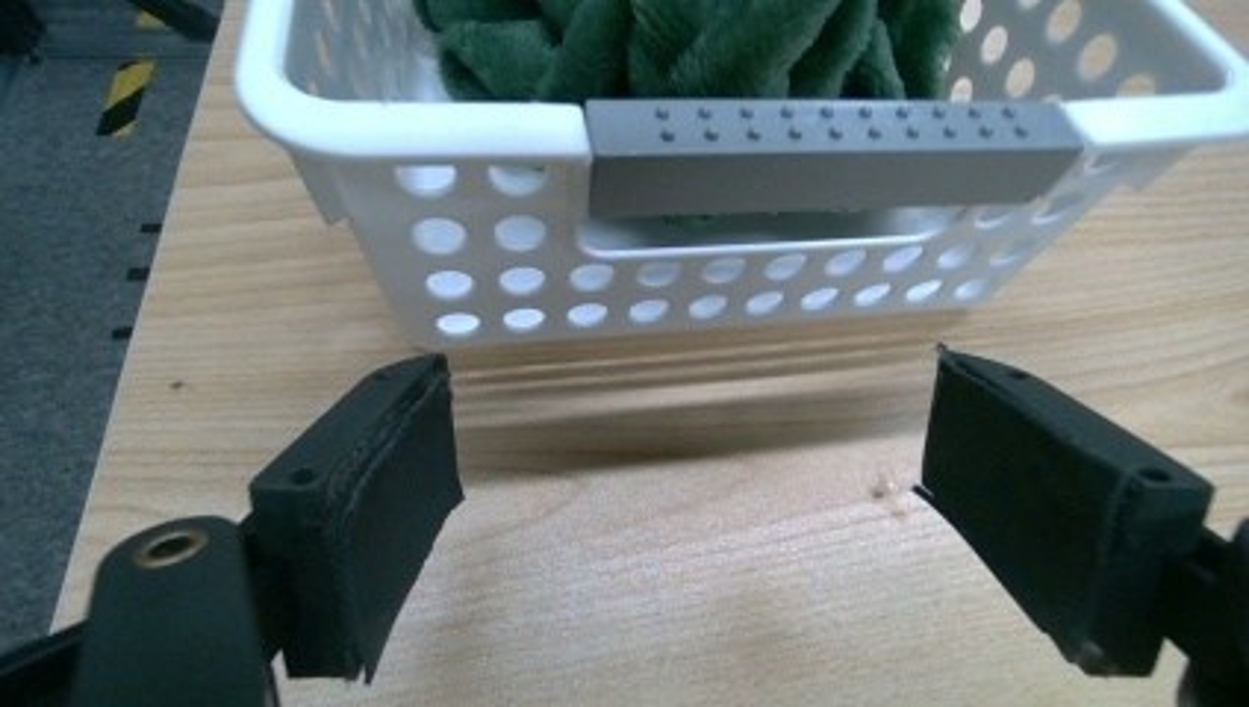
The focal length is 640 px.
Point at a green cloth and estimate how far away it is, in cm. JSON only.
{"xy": [525, 51], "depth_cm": 16.0}
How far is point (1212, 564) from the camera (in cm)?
6.3
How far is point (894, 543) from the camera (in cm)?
14.0
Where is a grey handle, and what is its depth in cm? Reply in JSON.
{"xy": [690, 154], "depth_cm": 9.0}
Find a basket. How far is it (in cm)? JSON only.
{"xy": [888, 204], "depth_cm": 10.5}
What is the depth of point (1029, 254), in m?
0.15
